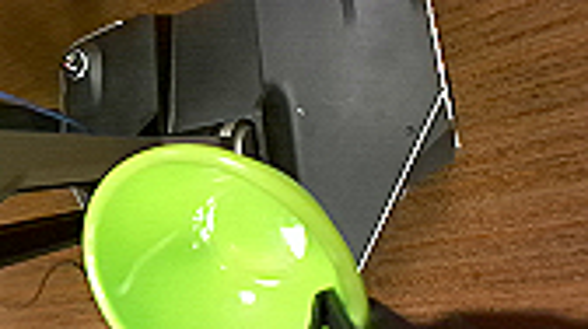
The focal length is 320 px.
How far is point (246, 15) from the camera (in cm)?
51.3
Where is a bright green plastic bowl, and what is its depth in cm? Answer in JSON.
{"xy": [215, 246], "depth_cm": 16.6}
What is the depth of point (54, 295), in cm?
102.4
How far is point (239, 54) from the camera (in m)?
0.505
